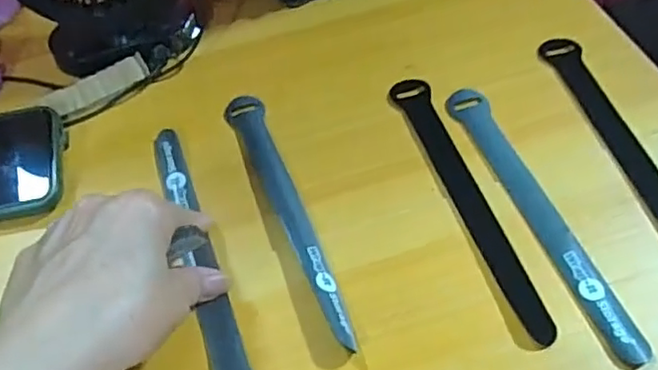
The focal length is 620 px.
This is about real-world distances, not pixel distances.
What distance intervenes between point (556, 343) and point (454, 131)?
0.15 m

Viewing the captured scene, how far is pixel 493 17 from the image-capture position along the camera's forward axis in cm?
45.4

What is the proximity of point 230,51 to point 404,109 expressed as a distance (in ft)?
0.44

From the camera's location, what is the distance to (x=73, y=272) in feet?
0.83

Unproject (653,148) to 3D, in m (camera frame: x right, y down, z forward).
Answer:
(0.196, -0.022, 0.389)

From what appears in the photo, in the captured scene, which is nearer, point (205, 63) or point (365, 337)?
point (365, 337)

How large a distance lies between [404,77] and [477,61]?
5.3cm

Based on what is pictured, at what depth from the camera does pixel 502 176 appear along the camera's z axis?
38.3 centimetres

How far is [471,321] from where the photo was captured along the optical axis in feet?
1.07

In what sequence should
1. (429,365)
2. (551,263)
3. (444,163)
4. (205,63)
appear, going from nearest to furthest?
(429,365) < (551,263) < (444,163) < (205,63)

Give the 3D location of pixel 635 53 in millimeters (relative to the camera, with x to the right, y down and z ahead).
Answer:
(204, -88, 432)

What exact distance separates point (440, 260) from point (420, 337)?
0.156 ft

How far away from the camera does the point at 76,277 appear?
24.9 cm

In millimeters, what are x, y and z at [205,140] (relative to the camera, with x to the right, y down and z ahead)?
(-82, -30, 408)

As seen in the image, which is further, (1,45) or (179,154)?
(1,45)

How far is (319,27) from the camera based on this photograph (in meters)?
0.47

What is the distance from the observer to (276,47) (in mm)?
456

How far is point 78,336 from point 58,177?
17.8cm

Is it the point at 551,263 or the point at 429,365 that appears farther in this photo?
the point at 551,263

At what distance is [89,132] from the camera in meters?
0.41

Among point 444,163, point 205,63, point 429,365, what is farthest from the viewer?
point 205,63

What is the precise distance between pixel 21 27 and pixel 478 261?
0.39 meters

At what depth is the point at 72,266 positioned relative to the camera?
255 millimetres
